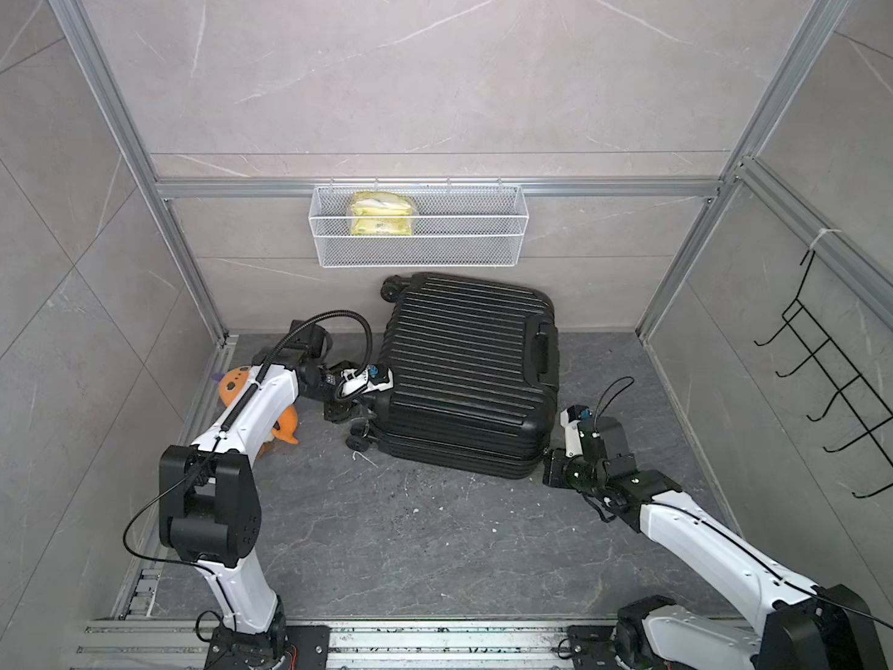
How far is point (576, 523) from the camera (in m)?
0.899
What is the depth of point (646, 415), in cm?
106.4
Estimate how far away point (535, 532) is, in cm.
88.5
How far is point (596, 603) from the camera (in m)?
0.805
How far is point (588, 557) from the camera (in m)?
0.856
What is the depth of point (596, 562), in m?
0.847
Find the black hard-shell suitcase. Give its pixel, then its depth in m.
(470, 368), 0.886 m
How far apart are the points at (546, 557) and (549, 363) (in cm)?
37.7
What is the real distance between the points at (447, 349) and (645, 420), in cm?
52.9
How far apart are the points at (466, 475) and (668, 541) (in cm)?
45.0
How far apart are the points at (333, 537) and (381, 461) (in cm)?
18.8
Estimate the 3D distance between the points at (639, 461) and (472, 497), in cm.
38.6
